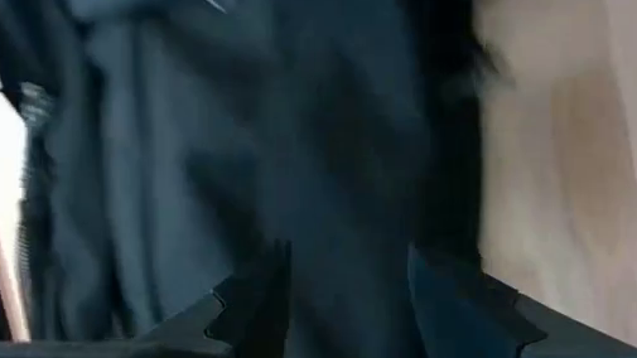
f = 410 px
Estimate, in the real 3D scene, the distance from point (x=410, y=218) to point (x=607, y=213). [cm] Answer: 9.0
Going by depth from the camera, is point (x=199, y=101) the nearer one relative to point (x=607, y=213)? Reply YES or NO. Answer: NO
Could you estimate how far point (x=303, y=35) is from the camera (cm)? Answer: 22.3
